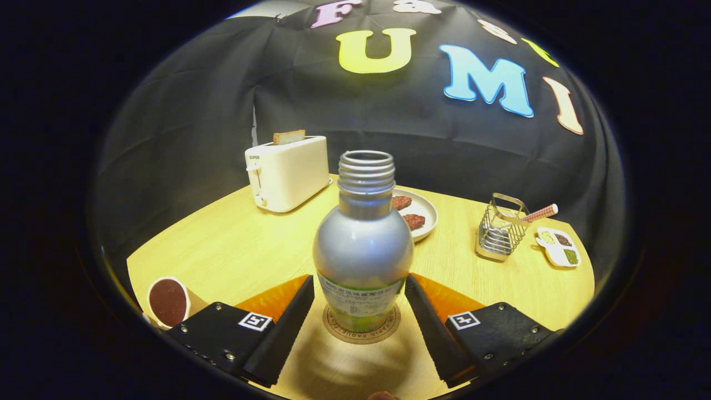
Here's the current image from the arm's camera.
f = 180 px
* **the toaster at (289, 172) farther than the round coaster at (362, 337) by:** 25.2 cm
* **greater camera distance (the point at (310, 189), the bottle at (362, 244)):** The point at (310, 189)
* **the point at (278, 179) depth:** 37.0 cm
